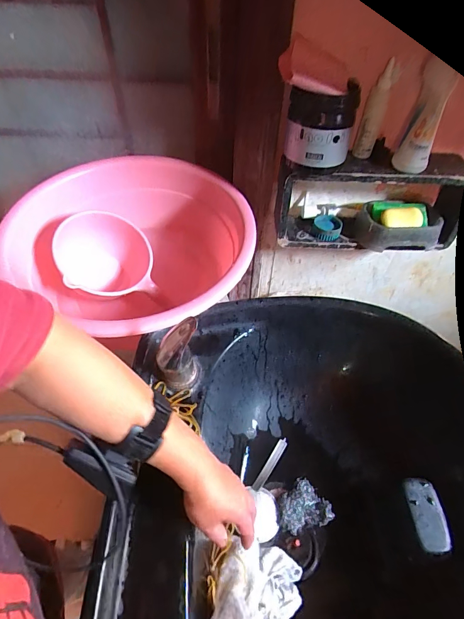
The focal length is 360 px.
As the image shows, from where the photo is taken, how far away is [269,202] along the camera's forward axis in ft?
2.58

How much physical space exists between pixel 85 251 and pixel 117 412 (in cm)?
54.8

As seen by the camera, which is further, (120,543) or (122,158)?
(122,158)

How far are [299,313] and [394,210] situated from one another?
1.067 feet

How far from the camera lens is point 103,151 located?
2.645 ft

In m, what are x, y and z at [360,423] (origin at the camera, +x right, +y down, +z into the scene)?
(0.216, 0.192, 0.599)

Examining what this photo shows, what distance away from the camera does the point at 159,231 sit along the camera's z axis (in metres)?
0.89

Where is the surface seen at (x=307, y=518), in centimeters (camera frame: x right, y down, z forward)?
(11.6, 31.9, 54.6)

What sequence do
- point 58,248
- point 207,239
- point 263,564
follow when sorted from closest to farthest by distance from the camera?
point 263,564, point 58,248, point 207,239

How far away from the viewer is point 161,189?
2.680 feet

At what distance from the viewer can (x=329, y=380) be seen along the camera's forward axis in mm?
627

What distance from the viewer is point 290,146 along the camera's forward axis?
0.60m

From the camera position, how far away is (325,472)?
1.968ft

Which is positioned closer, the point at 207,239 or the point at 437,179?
the point at 437,179

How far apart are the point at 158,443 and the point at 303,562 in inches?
13.67

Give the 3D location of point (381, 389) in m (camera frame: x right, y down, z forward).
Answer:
(0.247, 0.132, 0.589)

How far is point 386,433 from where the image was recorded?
22.76 inches

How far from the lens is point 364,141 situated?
0.66 m

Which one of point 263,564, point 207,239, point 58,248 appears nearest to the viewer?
point 263,564

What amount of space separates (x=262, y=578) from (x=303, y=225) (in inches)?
24.81

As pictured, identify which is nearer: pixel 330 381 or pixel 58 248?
pixel 330 381

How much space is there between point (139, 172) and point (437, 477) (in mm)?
797

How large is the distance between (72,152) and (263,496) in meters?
0.83
